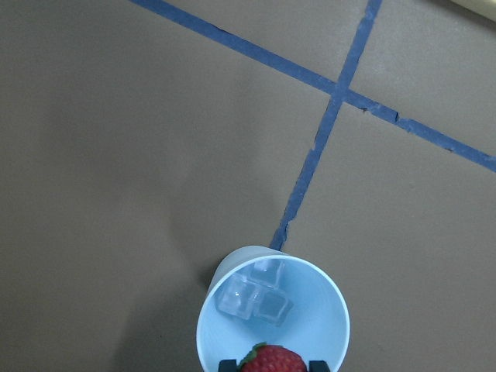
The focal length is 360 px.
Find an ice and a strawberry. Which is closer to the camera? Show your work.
Ice: at (266, 271), depth: about 25.2 cm
Strawberry: at (266, 358), depth: about 15.8 cm
Comparison: 15.8 < 25.2
Closer: strawberry
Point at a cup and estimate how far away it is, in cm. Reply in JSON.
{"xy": [314, 329], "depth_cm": 21.7}
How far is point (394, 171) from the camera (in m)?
0.271
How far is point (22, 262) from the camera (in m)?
0.240
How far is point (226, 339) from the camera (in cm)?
22.8
